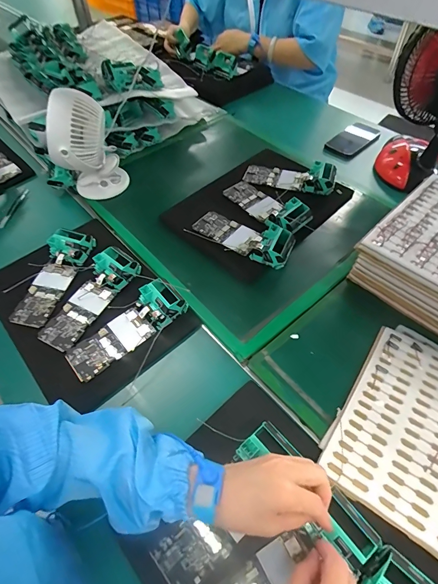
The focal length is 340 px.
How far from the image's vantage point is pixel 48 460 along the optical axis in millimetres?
335

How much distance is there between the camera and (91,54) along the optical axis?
79.2cm

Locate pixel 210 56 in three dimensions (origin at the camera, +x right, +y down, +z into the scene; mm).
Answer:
(-25, -658, 944)

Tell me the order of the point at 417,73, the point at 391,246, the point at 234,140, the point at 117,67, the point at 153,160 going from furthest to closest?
the point at 234,140
the point at 153,160
the point at 117,67
the point at 417,73
the point at 391,246

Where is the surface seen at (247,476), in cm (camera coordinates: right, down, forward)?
(2.8, 18.2, 33.2)

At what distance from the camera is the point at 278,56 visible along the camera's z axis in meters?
0.999

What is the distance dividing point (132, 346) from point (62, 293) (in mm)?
170

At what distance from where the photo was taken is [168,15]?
1.382m

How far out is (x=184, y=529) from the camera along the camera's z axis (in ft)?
1.260

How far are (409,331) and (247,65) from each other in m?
0.868

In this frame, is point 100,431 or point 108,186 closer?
point 100,431

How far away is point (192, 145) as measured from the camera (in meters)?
0.861

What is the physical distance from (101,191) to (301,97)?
694 millimetres

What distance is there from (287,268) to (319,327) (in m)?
0.126

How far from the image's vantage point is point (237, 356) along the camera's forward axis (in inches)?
20.29

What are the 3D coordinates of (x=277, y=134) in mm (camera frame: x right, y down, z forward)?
(172, -464, 996)

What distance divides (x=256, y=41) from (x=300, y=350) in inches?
36.02

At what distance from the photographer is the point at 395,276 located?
0.514 m

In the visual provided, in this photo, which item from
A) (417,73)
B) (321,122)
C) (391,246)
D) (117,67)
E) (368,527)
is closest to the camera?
(368,527)

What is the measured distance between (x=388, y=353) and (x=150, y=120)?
716mm

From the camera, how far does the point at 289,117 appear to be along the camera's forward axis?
3.295 ft

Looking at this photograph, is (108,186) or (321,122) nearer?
(108,186)
